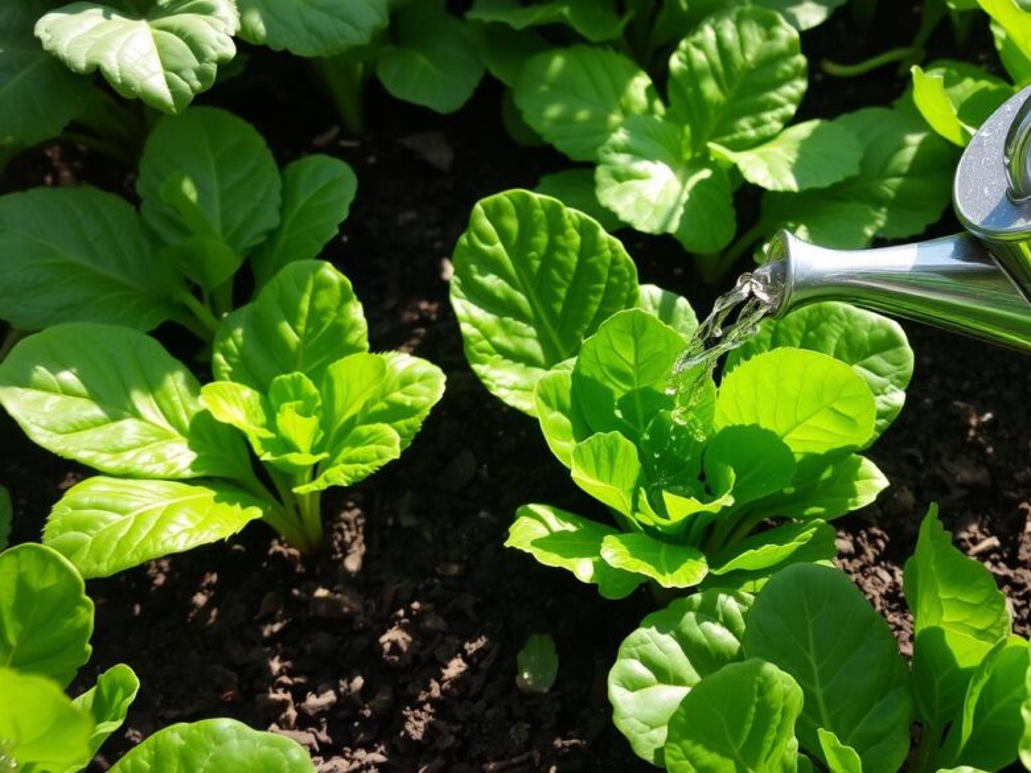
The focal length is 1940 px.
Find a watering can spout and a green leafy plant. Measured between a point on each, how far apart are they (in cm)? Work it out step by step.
Watering can spout: pixel (914, 288), depth ~ 110.5 cm
Green leafy plant: pixel (627, 410), depth ~ 126.2 cm
Offset in the image plane ~ 18.2 cm
Depth offset = 126.2 - 110.5 = 15.7 cm
Distance = sqrt(offset in the image plane**2 + depth offset**2) = sqrt(18.2**2 + 15.7**2) = 24.0 cm
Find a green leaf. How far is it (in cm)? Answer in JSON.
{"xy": [143, 521], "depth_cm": 119.7}
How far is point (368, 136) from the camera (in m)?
1.585
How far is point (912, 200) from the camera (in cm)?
145.0
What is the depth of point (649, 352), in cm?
123.9
